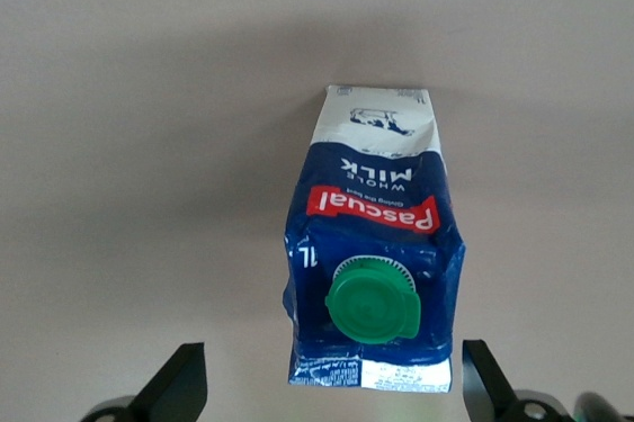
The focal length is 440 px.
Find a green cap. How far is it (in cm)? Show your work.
Position in the image: (372, 301)
Opposite edges: (326, 299), (419, 299)
Size in pixels = 419 − 326 = 93 px
True size ≈ 3.4 cm
Depth = focal length × true size / size in pixels = 440 × 3.4 / 93 = 16.1 cm
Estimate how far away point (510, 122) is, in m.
0.340
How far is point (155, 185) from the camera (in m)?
0.368
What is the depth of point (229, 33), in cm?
31.2
